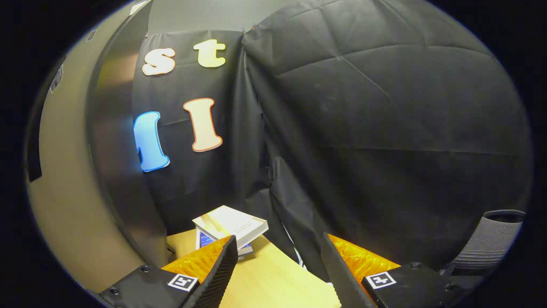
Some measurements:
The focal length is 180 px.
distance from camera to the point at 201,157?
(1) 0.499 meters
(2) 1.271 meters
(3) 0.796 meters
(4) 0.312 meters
3
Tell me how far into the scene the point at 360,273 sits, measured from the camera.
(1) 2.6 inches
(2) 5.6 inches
1
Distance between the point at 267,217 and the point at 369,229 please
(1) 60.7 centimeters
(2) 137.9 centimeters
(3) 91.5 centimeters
1
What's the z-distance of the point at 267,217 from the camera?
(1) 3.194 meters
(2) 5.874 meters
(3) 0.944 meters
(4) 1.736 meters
3
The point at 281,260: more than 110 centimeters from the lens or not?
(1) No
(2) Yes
1
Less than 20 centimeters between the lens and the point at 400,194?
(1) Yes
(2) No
2
